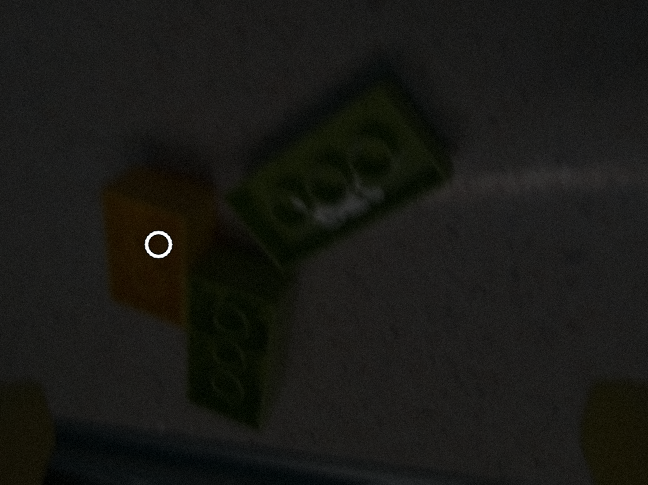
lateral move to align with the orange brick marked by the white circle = Left 5.1cm.
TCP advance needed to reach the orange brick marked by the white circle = 9.6cm.
